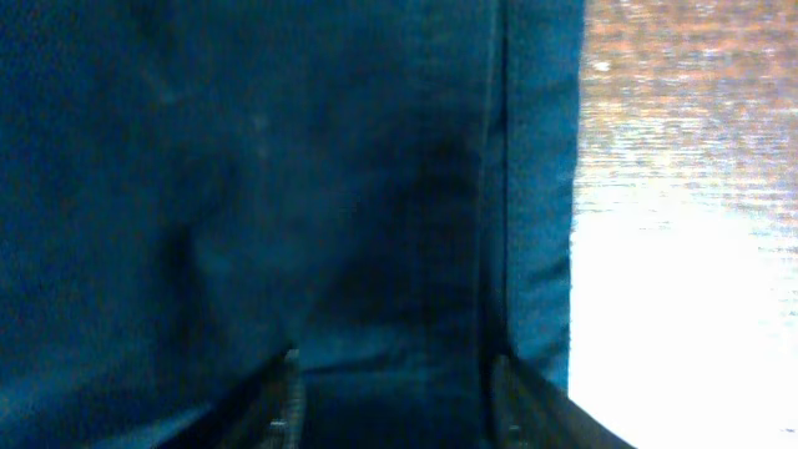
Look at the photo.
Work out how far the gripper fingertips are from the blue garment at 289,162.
54 millimetres.
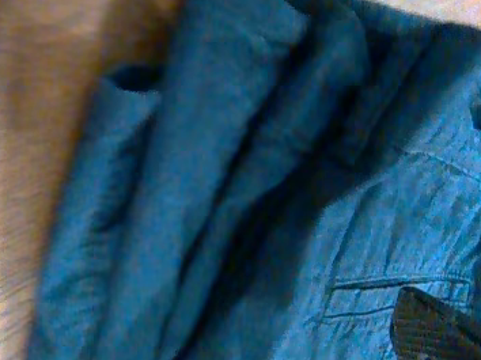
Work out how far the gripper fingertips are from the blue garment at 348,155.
90 millimetres.
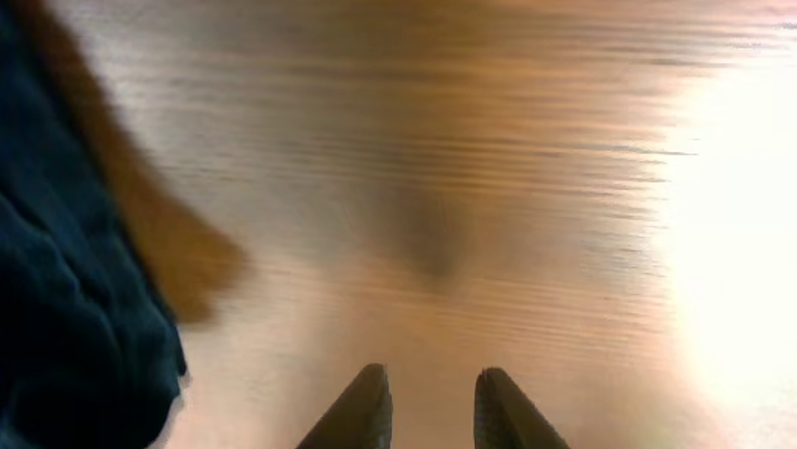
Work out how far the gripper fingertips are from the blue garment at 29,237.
100 millimetres.
